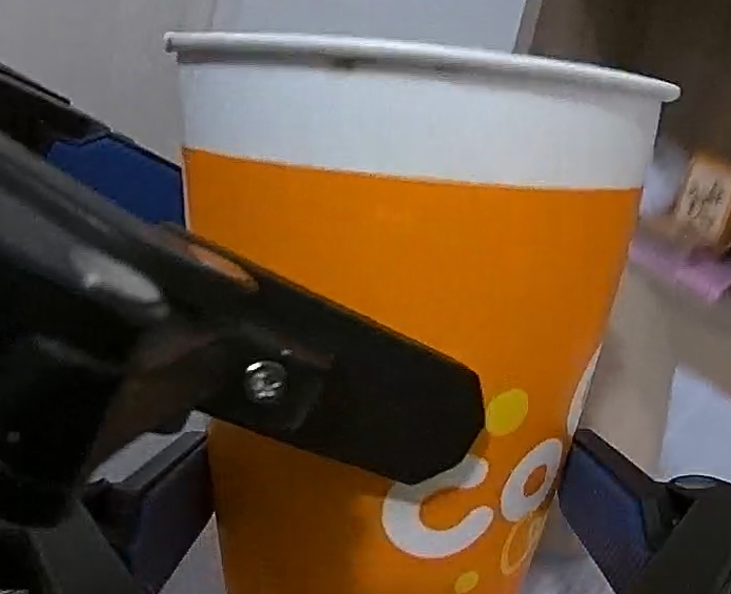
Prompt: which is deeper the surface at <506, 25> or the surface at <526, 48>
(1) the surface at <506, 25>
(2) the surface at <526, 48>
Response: (1) the surface at <506, 25>

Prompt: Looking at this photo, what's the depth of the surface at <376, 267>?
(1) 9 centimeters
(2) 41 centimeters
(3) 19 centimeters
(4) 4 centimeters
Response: (1) 9 centimeters

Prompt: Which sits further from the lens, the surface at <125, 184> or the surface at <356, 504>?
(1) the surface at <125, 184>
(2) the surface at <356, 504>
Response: (1) the surface at <125, 184>

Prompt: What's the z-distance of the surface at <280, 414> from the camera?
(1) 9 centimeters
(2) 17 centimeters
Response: (1) 9 centimeters

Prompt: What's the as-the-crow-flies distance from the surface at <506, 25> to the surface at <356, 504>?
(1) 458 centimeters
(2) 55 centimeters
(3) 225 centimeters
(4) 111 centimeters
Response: (4) 111 centimeters

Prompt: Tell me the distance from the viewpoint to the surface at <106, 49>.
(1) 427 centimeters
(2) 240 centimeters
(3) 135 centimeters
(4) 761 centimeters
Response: (3) 135 centimeters

